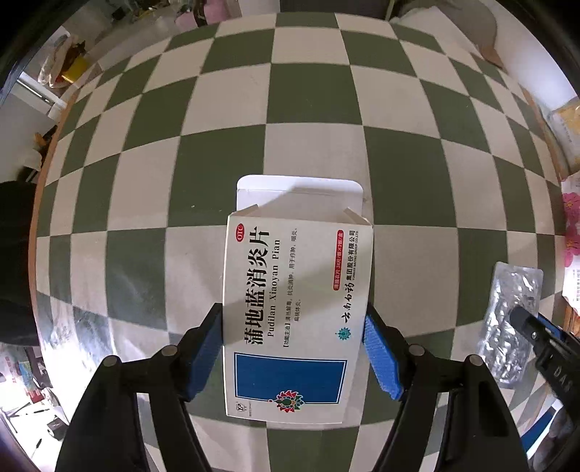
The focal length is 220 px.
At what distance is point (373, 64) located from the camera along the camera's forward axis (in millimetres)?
177

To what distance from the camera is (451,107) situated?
0.17 meters

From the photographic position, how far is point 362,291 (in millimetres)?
99

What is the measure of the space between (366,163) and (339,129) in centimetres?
3.9

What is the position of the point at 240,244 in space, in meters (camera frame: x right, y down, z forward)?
(-0.023, -0.001, 0.098)

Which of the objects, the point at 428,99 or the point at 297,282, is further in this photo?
the point at 428,99

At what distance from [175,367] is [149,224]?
0.15 meters

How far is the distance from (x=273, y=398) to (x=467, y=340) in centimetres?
19.1

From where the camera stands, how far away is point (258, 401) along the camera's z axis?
0.10m

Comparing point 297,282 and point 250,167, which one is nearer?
point 297,282

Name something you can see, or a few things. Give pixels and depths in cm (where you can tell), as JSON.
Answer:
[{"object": "foil pack", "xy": [504, 336]}, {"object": "white medicine box", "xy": [297, 291], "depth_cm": 9.8}]

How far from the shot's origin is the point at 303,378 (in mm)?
96

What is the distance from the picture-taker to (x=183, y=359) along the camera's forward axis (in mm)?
66

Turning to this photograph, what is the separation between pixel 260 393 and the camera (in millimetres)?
96

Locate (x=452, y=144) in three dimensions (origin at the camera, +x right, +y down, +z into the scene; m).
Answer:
(0.167, -0.105, 0.167)

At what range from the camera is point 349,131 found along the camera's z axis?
170mm

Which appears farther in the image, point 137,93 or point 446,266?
point 137,93

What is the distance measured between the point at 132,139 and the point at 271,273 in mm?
230
